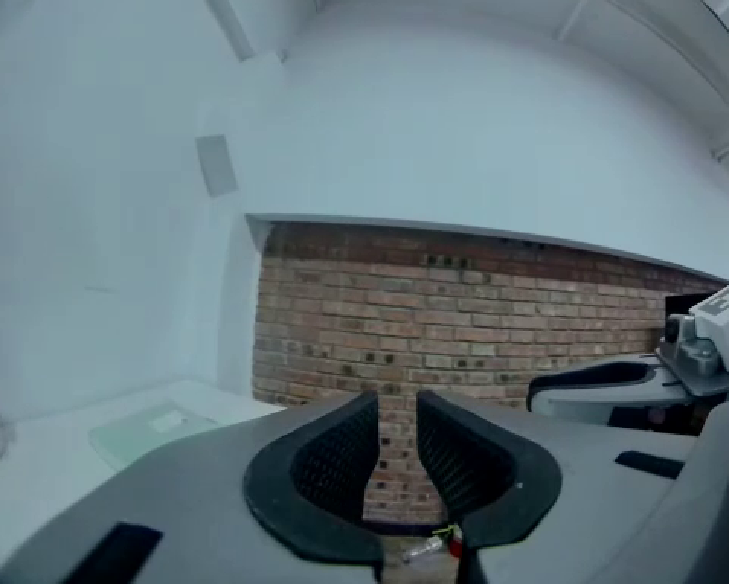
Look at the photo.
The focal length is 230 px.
Relative to the camera, the point at (433, 266) sits at a depth of 892 mm.
From the viewpoint of this photo, the point at (494, 389) is 816 mm away.
The image puts the point at (549, 189) at a depth of 691 mm.
Measured from the camera, the farther of the point at (307, 81) and the point at (240, 142) is the point at (307, 81).
